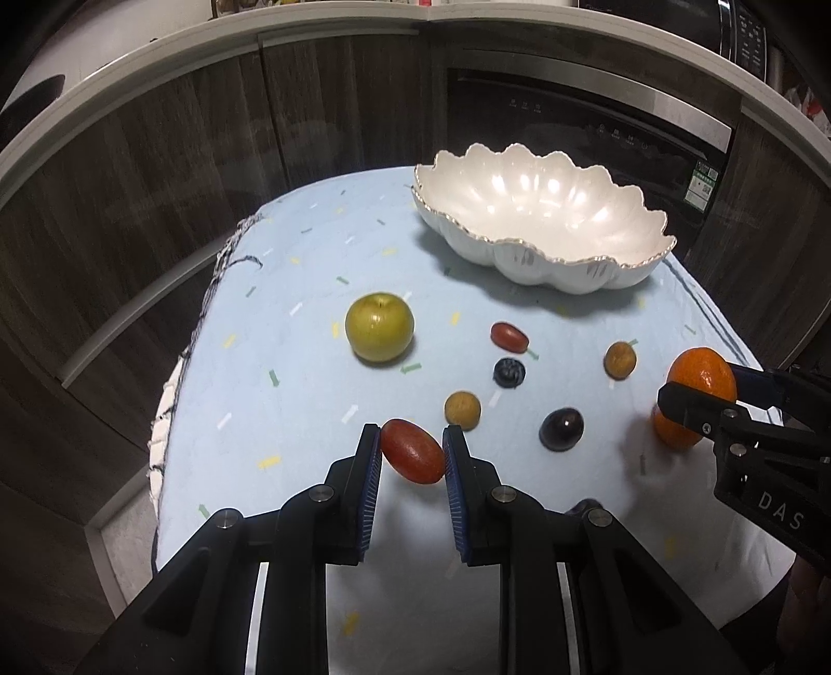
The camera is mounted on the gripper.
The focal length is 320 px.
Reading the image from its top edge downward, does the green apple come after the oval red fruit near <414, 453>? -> no
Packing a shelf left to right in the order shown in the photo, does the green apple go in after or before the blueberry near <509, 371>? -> before
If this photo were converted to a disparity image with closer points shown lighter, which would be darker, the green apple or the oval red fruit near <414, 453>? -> the green apple
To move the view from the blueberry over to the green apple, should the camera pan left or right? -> left
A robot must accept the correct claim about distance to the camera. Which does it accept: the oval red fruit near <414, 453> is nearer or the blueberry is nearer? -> the oval red fruit is nearer
